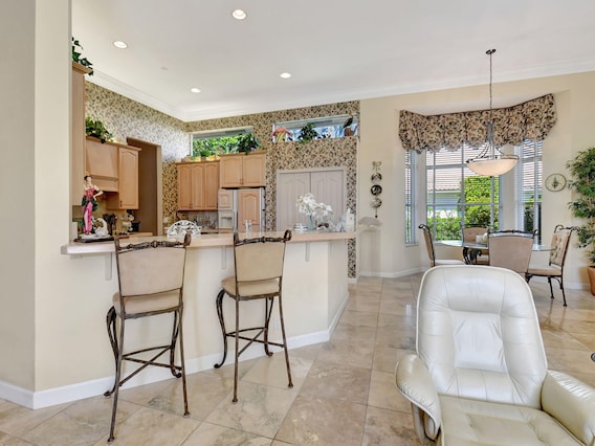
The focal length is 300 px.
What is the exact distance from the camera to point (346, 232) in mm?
3229

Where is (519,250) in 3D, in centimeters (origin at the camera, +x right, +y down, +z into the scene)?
(271, 34, 380)

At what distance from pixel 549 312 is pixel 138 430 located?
15.1 feet

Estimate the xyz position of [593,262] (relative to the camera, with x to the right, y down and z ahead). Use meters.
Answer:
(4.65, 0.62, 4.94)

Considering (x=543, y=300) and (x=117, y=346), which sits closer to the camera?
(x=117, y=346)

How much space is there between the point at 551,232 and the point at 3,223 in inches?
276

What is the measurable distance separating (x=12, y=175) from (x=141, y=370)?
1.62 metres

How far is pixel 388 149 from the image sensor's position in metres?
5.78

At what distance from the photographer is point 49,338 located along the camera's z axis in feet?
6.34

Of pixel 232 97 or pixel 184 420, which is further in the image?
pixel 232 97

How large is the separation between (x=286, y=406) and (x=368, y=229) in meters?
4.38

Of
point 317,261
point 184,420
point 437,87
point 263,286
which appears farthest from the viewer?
point 437,87

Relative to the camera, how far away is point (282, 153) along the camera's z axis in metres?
6.01

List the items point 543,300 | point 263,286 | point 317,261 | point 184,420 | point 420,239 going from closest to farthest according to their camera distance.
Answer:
point 184,420, point 263,286, point 317,261, point 543,300, point 420,239

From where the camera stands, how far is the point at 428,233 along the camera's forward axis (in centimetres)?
436

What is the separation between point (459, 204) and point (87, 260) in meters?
6.64

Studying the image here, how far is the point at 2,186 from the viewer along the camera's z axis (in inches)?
78.5

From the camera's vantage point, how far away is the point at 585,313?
153 inches

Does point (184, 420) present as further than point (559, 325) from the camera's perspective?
No

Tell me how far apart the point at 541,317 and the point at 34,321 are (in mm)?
4961

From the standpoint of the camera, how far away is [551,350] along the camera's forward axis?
284cm

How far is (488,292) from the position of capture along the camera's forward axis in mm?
1560

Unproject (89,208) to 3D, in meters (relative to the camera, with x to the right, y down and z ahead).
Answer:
(-1.51, -0.10, 2.11)
